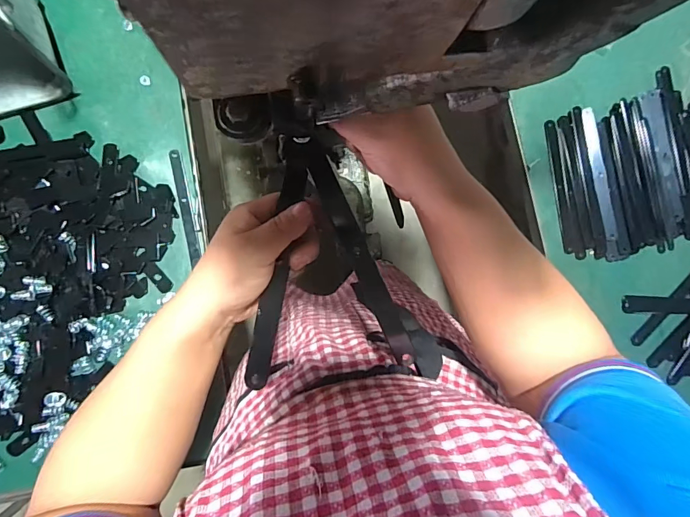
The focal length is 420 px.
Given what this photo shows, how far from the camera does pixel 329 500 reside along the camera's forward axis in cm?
23.1

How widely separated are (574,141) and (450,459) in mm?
557

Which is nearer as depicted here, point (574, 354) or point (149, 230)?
point (574, 354)

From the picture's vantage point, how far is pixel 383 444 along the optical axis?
25.4 centimetres

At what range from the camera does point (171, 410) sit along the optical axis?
1.061 ft

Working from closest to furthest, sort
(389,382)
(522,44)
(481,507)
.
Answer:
(522,44) → (481,507) → (389,382)

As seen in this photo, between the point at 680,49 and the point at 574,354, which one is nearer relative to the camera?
the point at 574,354

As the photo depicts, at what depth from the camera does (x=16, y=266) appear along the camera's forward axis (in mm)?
523

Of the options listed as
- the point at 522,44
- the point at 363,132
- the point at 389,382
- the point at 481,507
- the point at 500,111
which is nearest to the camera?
the point at 522,44

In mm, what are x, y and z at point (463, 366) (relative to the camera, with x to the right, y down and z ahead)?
(122, 111, 432)

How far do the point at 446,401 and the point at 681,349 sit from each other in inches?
21.50

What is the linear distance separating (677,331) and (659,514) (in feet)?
1.842

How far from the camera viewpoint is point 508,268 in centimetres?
31.3

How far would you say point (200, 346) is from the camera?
32.0 cm

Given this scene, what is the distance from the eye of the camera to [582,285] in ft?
2.052

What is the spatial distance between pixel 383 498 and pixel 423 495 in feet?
0.073

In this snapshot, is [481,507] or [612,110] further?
[612,110]

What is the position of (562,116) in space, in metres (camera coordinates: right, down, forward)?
(0.324, -0.212, 0.624)

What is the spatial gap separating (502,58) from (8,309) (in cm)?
60.6

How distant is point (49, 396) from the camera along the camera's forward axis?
0.510 metres

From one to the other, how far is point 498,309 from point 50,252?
53.3 centimetres

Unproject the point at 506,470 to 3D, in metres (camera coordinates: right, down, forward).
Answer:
(0.087, 0.114, 0.225)

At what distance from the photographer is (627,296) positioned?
0.634m
